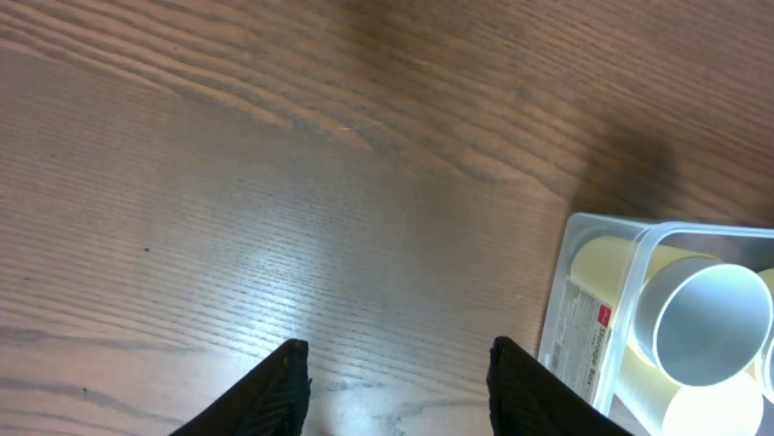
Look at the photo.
fingertips → the container near (635, 246) (cm): 19
